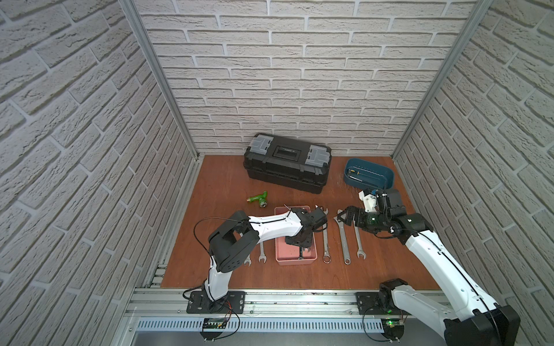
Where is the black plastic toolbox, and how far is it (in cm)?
(269, 159), 97.2 cm
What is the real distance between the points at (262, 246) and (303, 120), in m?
0.65
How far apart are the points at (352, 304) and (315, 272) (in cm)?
16.6
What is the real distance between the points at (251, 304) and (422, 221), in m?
0.64
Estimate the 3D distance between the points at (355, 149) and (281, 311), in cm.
92.2
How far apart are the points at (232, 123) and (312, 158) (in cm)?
46.8
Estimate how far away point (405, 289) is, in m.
0.63
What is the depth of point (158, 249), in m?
0.92
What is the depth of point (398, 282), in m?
0.68
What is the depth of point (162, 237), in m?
0.96
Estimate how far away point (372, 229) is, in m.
0.68
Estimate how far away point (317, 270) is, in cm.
83.4
